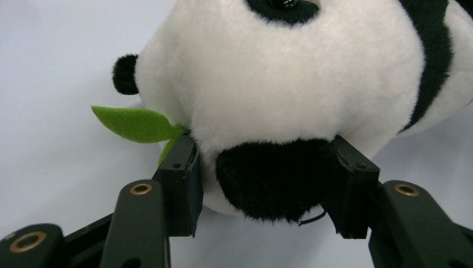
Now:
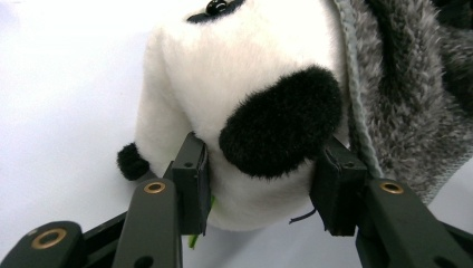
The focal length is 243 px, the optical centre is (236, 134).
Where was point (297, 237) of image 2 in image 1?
hidden
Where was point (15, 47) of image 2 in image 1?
[40, 39]
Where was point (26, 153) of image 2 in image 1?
[71, 139]
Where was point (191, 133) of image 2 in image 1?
on the gripper
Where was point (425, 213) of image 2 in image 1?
on the gripper
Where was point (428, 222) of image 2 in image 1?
on the gripper
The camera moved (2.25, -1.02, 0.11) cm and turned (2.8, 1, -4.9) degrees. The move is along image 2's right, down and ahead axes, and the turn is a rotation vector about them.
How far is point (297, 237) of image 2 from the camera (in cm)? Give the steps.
Match in image 1: hidden, so can't triangulate
Estimated depth ≈ 17.2 cm
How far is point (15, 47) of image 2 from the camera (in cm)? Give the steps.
Match in image 1: (40, 39)
Lens distortion: small
Without the rotation = (40, 39) rotated by (-2.8, -1, 4.9) degrees = (45, 35)
Disparity in x = 45 - 15 = 30 px
Pixels from centre = 45 - 236 = -191 px
Depth = (focal length × move right - pixels from centre × move ahead) / disparity = (243 × 2.25 - (-191) × 0.11) / 30 = (546.75 - (-21.01)) / 30 = 567.76 / 30 = 18.9 cm
